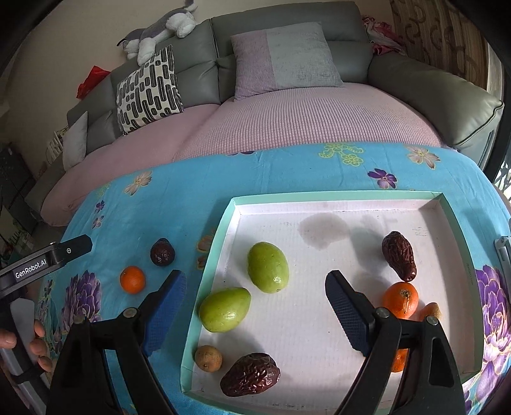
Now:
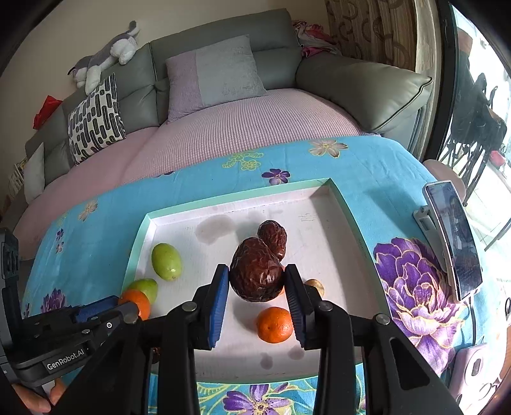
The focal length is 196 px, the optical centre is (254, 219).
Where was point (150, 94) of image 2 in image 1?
[212, 70]
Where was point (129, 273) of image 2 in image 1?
[208, 276]
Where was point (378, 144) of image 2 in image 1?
[463, 161]
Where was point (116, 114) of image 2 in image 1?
[173, 86]
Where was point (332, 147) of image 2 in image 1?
[427, 156]
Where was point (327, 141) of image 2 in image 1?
[421, 149]
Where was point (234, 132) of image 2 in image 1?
[321, 119]
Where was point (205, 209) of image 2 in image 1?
[313, 203]
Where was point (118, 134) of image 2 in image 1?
[175, 106]
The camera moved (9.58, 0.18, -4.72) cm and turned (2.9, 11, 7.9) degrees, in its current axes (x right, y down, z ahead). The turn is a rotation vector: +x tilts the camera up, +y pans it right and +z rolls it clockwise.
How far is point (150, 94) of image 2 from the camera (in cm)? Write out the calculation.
Match in image 1: (212, 70)
Lens distortion: too large to triangulate
Estimated depth ≈ 76.1 cm
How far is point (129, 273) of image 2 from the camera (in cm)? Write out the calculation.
Match in image 1: (208, 276)
Lens distortion: too large to triangulate
Estimated depth ≈ 21.9 cm
